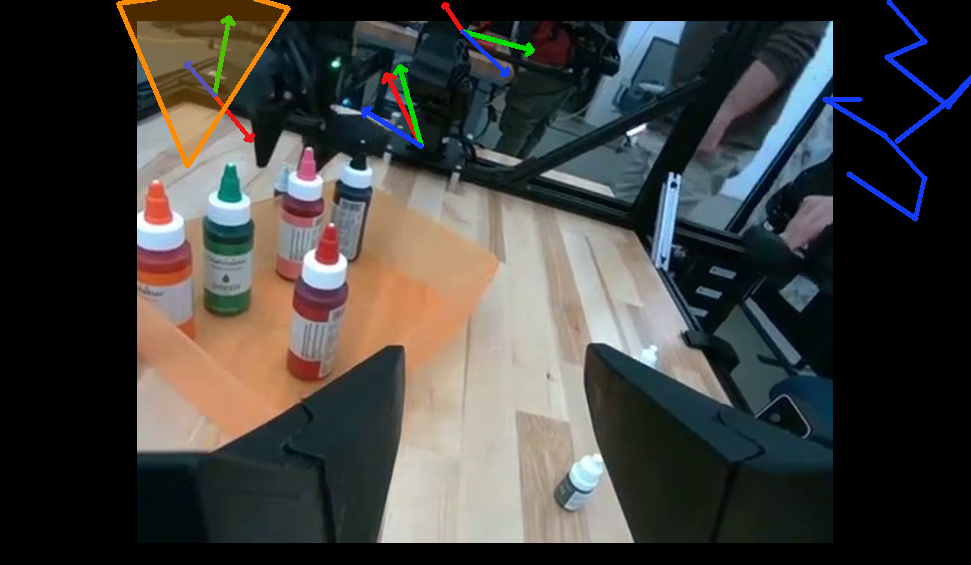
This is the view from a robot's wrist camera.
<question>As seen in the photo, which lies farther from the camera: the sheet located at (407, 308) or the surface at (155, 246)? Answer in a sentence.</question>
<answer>Given the sheet located at (407, 308) and the surface at (155, 246), the farther one from the lens is the sheet located at (407, 308).</answer>
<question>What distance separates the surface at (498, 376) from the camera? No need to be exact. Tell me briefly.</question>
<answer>The scene depth at the surface at (498, 376) is 41 cm.</answer>
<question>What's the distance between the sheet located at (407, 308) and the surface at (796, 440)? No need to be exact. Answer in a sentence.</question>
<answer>The vector from the sheet located at (407, 308) to the surface at (796, 440) has a length of 40 cm.</answer>
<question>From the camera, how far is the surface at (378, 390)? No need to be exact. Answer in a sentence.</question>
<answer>Along the camera's viewing axis, the surface at (378, 390) is 8 cm out.</answer>
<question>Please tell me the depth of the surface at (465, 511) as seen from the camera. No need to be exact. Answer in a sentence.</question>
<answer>The z-distance from the camera to the surface at (465, 511) is 30 cm.</answer>
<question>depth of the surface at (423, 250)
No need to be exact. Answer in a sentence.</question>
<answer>Looking through the camera, the surface at (423, 250) is about 47 cm away.</answer>
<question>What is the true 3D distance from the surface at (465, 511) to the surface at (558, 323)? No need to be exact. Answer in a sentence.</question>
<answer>Taking depth into account, the surface at (465, 511) and the surface at (558, 323) are 25 cm apart.</answer>
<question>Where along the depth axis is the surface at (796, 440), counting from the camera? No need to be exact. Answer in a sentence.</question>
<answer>Relative to the camera, the surface at (796, 440) sits at a depth of 6 cm.</answer>
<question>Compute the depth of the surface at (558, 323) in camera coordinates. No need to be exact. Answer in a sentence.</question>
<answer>The surface at (558, 323) appears at a camera distance of 51 cm.</answer>
